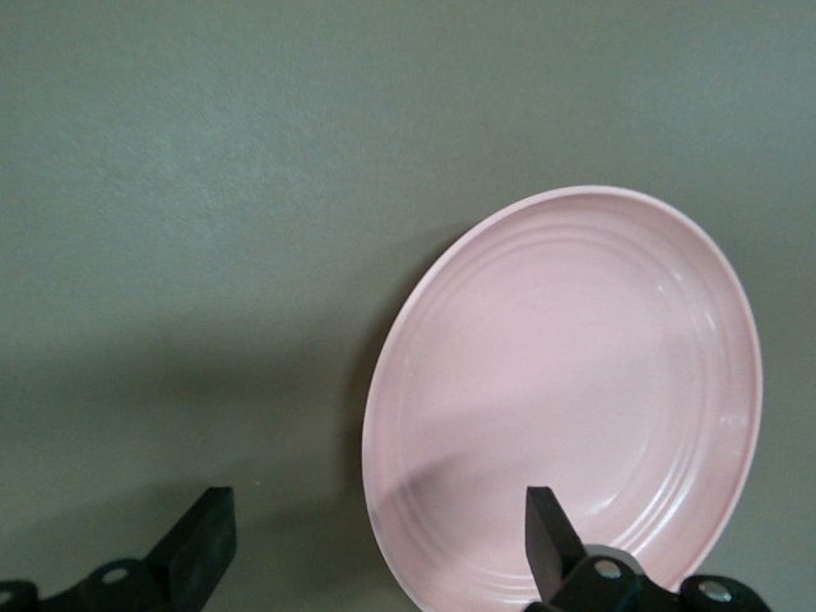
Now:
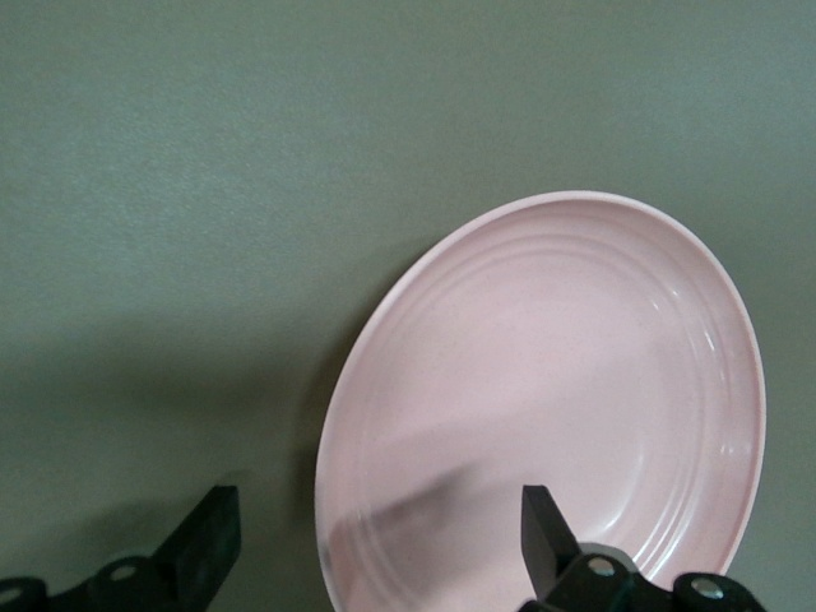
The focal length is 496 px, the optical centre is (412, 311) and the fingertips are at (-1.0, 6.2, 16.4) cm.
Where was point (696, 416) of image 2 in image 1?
[697, 393]
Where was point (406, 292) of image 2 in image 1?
[440, 274]
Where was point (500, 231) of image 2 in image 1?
[524, 220]
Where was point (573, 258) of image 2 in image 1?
[589, 246]
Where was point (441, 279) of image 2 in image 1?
[471, 263]
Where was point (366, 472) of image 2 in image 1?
[404, 448]
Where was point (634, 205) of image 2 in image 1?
[645, 200]
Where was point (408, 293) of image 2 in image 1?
[442, 275]
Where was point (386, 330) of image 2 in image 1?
[421, 310]
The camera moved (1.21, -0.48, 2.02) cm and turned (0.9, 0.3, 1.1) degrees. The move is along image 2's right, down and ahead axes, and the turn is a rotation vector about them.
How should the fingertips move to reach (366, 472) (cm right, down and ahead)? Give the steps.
Same point in image 1: (404, 448)
Lens distortion: small
Corrected for the turn = (404, 448) rotated by (-0.9, -0.3, -1.1) degrees = (404, 457)
Parallax in x = 404 − 366 = 38 px
Pixels from centre = 404 − 412 = -8 px
Depth = (focal length × move right − pixels from centre × move ahead) ÷ parallax = (496 × 1.21 − (-8) × 2.02) ÷ 38 = (600.16 − (-16.16)) ÷ 38 = 616.32 ÷ 38 = 16.2 cm
Right of the camera = (x − centre x) × depth ÷ focal length = (366 − 412) × 16.2 ÷ 496 = -1.5 cm
Down from the camera = (y − centre y) × depth ÷ focal length = (472 − 311) × 16.2 ÷ 496 = 5.3 cm
From the fingertips = (right, down, depth) − fingertips = (-1.5, 5.3, 16.2) − (-1.0, 6.2, 16.4) = (-0.5, -0.9, -0.2) cm
Between the fingers? yes
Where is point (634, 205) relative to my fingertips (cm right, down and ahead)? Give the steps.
Same point in image 1: (645, 200)
Lens distortion: small
Corrected for the turn = (645, 200) rotated by (-0.9, -0.3, -1.1) degrees = (639, 204)
Parallax in x = 639 − 634 = 5 px, too small to triangulate
Depth ≈ 18.0 cm
Right of the camera = (x − centre x) × depth ÷ focal length = (634 − 412) × 18.0 ÷ 496 = 8.1 cm
Down from the camera = (y − centre y) × depth ÷ focal length = (205 − 311) × 18.0 ÷ 496 = -3.8 cm
From the fingertips = (right, down, depth) − fingertips = (8.1, -3.8, 18.0) − (-1.0, 6.2, 16.4) = (9.1, -10.0, 1.6) cm
Between the fingers? no
